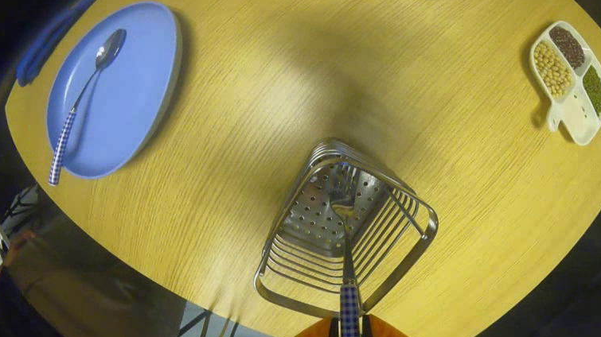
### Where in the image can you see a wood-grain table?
(285, 80)

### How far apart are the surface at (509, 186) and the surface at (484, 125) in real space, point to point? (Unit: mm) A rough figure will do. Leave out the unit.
87

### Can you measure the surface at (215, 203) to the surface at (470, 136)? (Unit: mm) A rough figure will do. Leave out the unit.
250

